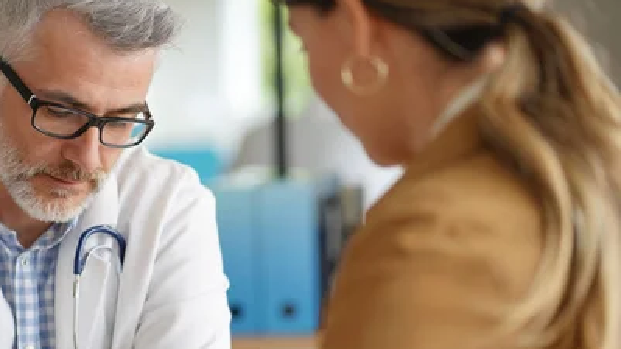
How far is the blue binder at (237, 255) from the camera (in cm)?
321.5
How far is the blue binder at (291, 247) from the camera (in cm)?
322.7
